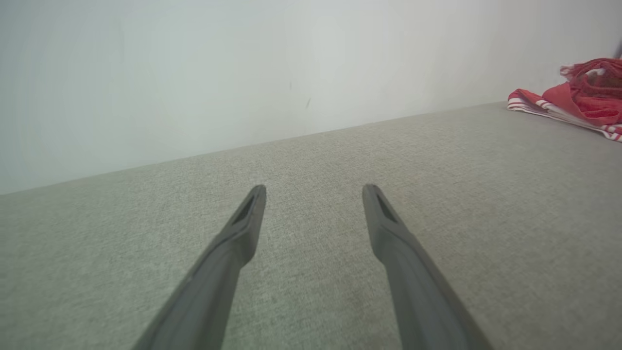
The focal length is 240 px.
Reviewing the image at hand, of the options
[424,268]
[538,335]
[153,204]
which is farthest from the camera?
[153,204]

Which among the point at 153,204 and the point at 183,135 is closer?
the point at 153,204

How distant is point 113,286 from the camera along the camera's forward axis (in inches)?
4.74

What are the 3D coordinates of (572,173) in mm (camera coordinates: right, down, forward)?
(238, -10, 202)

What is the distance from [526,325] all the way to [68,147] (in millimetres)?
538

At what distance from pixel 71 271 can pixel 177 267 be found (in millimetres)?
64

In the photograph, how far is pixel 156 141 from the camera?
38.5 centimetres

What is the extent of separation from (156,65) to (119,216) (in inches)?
10.81

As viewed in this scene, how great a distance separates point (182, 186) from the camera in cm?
20.2

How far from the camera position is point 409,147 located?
0.253 metres

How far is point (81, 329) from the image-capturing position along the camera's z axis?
0.334ft

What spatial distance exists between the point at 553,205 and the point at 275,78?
0.400m

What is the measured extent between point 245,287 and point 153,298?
0.046 meters

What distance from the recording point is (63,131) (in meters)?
0.329

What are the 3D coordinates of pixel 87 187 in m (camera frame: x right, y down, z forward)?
(-0.210, 0.003, 0.212)

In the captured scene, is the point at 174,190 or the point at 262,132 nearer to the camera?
the point at 174,190

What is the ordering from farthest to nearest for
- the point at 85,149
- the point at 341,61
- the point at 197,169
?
the point at 341,61 → the point at 85,149 → the point at 197,169

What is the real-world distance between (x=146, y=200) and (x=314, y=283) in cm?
15.4

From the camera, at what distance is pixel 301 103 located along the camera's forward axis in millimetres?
452

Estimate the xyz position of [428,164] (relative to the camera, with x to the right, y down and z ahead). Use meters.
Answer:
(0.109, -0.019, 0.218)

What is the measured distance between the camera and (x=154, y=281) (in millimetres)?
123

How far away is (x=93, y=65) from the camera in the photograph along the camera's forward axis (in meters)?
0.309

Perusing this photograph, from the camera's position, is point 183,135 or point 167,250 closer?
point 167,250
